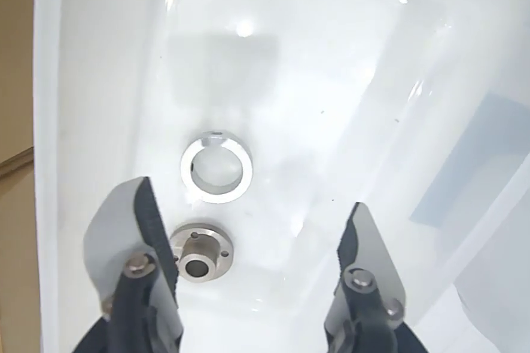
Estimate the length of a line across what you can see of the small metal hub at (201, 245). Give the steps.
Physical size ≈ 4.7 cm
Edges: (195, 223), (212, 279)
Apparent size = √((212 − 195)² + (279 − 223)²) = 59 px
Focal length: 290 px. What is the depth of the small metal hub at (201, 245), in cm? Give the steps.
Depth = focal length × physical size / apparent size = 290 × 4.7 / 59 = 23.1 cm
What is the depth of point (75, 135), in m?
0.197
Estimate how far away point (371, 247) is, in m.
0.106
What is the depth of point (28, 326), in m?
0.250
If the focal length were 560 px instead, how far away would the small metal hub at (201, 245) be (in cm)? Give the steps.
Depth = focal length × physical size / apparent size = 560 × 4.7 / 59 = 44.6 cm
